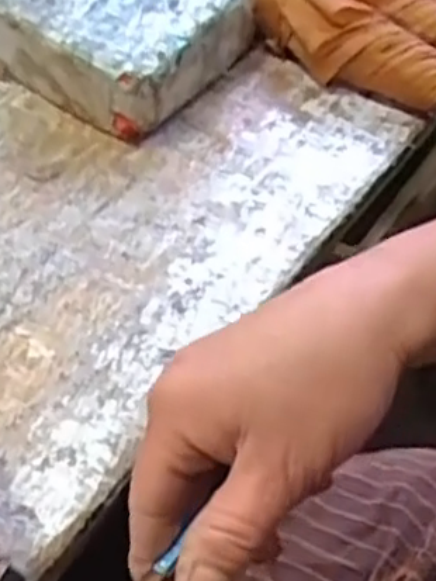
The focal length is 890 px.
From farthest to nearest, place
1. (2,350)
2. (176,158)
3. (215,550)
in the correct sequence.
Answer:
(176,158)
(2,350)
(215,550)

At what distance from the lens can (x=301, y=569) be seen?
40.1 centimetres

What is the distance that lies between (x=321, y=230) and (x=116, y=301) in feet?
0.386

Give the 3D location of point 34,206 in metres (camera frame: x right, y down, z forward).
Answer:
(-0.098, -0.044, 0.478)

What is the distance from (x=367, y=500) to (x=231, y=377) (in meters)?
0.174

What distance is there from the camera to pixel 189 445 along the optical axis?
29.0cm

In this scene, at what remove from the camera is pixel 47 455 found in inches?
15.22

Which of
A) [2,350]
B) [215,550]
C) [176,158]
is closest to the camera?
[215,550]

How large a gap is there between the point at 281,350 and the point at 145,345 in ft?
0.505

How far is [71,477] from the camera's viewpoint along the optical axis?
37.9 centimetres

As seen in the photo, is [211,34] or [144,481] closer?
[144,481]

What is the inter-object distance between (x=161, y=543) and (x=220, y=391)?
2.50 inches

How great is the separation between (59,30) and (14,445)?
0.750 ft

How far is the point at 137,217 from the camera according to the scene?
1.559ft

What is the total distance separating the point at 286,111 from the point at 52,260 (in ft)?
0.576

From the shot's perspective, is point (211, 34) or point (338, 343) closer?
point (338, 343)

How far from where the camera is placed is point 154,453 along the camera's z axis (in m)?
0.292

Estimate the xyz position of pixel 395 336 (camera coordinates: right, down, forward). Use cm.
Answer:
(5.7, 1.5, 28.1)

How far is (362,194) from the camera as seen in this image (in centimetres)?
49.8

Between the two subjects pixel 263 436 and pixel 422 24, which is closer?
pixel 263 436

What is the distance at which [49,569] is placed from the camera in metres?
0.359

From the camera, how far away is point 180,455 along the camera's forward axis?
0.291 m

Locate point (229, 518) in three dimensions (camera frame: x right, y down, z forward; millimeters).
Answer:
(4, 72, 277)
